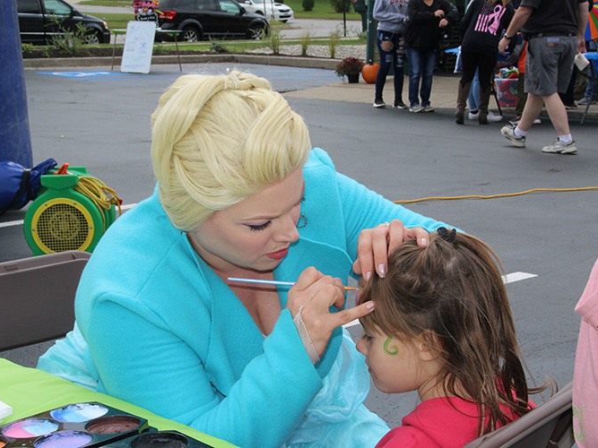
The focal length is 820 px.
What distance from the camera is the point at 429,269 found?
180cm

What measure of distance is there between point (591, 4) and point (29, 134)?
6.73 metres

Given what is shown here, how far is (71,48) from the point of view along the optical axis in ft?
60.1

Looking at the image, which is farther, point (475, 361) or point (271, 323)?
point (271, 323)

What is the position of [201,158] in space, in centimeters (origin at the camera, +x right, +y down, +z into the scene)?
(-20, -14, 170)

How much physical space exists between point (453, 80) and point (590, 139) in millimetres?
5182

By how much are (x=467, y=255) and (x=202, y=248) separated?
0.61 meters

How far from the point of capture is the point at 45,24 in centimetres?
1939

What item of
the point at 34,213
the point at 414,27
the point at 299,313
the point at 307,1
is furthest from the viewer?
the point at 307,1

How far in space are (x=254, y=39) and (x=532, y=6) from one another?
18302 mm

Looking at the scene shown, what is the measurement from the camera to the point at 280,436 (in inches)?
66.3

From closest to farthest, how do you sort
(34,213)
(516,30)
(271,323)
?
1. (271,323)
2. (34,213)
3. (516,30)

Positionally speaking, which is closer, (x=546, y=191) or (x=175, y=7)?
(x=546, y=191)

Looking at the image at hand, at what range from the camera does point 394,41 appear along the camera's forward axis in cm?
1095

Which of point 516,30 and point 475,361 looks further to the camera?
point 516,30

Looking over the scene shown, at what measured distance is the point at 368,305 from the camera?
1746mm

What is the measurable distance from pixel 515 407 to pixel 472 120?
934 cm

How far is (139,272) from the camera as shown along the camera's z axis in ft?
5.79

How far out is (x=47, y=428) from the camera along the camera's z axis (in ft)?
4.56

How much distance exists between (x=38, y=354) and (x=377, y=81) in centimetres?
836

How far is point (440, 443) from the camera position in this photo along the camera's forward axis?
166 centimetres

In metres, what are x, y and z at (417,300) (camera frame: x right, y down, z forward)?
(0.26, 0.17, 1.80)

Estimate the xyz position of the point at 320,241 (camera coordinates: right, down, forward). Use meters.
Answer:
(0.06, 0.05, 2.13)
